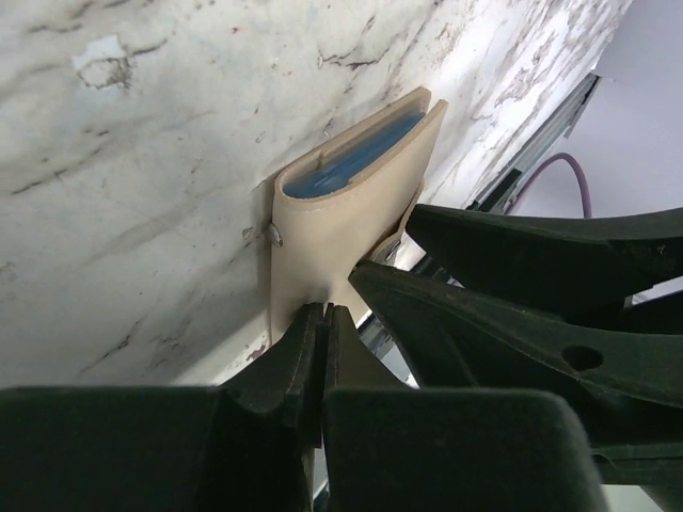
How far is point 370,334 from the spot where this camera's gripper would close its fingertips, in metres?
0.178

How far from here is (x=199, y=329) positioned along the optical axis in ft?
0.386

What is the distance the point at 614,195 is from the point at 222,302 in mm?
648

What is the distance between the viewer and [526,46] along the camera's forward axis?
0.217 meters

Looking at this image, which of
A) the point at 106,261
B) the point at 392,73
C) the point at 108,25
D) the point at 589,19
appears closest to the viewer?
the point at 108,25

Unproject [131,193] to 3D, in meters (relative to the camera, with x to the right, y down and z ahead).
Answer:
(-0.038, -0.012, 0.074)

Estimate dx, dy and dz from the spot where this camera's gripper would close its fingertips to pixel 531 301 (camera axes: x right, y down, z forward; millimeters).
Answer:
(86, -2, 27)

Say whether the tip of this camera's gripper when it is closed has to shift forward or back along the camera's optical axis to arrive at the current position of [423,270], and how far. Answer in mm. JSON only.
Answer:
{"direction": "forward", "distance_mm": 183}

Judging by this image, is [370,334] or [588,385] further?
[370,334]

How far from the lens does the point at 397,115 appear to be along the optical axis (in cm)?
13.7

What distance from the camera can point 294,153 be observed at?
10.6 cm

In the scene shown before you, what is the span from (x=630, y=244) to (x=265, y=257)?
0.401ft

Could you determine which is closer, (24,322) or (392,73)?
(24,322)

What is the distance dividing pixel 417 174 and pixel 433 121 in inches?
0.84

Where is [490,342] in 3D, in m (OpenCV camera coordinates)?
(0.045, 0.025, 0.129)

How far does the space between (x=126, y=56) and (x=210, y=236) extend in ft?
0.149

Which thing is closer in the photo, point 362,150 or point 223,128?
point 223,128

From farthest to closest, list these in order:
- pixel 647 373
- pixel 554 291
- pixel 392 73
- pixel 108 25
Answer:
pixel 554 291 → pixel 392 73 → pixel 647 373 → pixel 108 25

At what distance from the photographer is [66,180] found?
6.3 cm

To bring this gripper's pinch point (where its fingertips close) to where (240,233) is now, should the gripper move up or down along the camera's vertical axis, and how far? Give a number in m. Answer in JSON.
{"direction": "up", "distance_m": 0.026}

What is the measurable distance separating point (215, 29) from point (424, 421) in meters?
0.068

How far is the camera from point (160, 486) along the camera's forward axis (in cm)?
2.9

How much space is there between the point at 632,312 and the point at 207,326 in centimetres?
14.9

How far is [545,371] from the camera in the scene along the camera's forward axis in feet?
0.391

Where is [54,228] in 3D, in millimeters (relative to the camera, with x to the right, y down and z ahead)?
(-46, -5, 66)

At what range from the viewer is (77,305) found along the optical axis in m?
0.078

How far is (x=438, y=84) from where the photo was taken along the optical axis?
0.503ft
